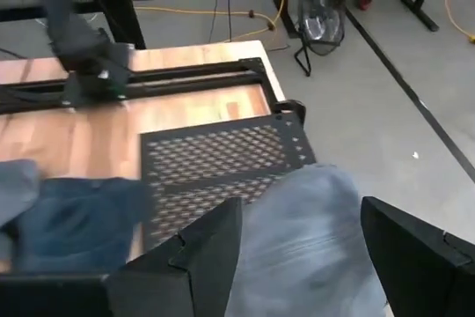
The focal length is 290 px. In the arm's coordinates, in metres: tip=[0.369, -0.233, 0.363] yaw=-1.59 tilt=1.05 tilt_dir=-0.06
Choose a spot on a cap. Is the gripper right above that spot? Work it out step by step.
Cap: pixel (300, 238)
Where the gripper would land: (276, 306)
Gap right in the picture ≈ 0.020 m
Gap up in the picture ≈ 0.052 m
Picture right, in the arm's axes = (cos(yaw), sin(yaw)) = (cos(-1.59), sin(-1.59)) = (-0.019, -1.000)
Picture up, in the arm's axes = (-sin(yaw), cos(yaw)) = (1.000, -0.019)
Move = gap right · picture right + gap up · picture up = 0.020 · (-0.019, -1.000) + 0.052 · (1.000, -0.019) = (0.052, -0.021) m
Target = tip + move = (0.369, -0.233) + (0.052, -0.021) = (0.421, -0.254) m
Length of the move = √(0.052² + (-0.021)²) = 0.056 m
Lined up (within 0.02 m)? 0.056 ≥ 0.02, so no
